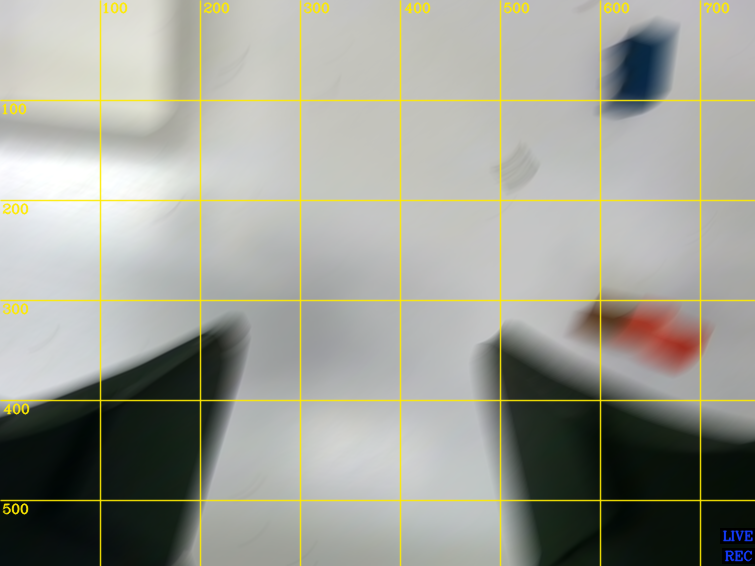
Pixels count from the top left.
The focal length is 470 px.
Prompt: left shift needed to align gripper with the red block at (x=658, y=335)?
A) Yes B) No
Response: B)

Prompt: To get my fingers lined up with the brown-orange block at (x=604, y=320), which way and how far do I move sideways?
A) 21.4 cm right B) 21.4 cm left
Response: A)

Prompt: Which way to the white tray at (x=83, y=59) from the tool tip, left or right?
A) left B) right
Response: A)

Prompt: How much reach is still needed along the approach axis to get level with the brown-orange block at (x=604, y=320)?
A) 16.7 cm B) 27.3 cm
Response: A)

